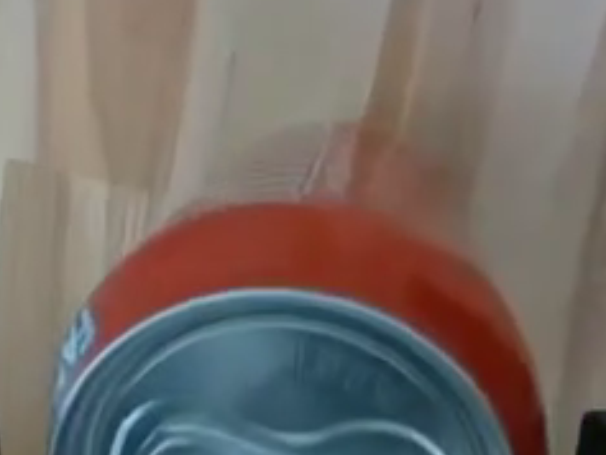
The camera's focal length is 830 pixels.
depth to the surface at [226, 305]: 82 mm
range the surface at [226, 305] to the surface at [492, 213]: 131 mm
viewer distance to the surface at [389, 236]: 93 mm
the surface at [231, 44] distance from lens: 196 mm
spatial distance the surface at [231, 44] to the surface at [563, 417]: 123 mm
